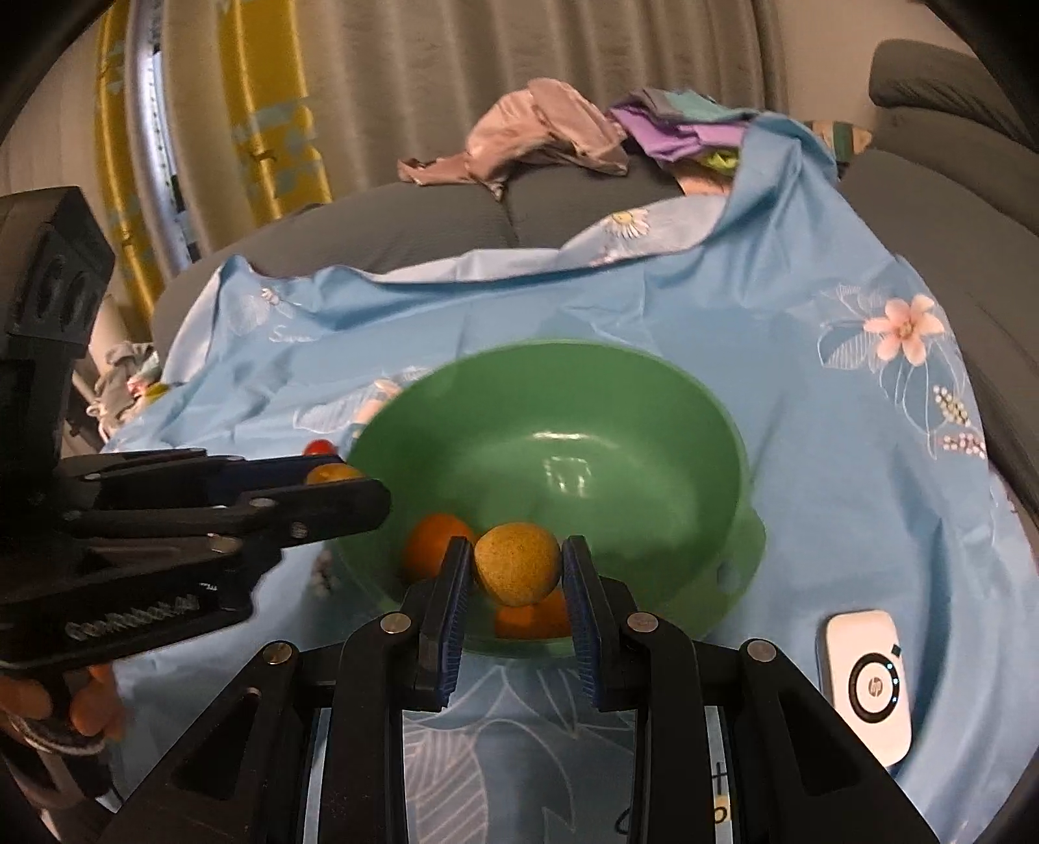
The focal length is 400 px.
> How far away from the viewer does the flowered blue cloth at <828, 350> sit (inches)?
14.0 in
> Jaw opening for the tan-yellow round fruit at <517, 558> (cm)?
2.4 cm
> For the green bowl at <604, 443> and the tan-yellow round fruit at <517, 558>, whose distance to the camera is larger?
the green bowl
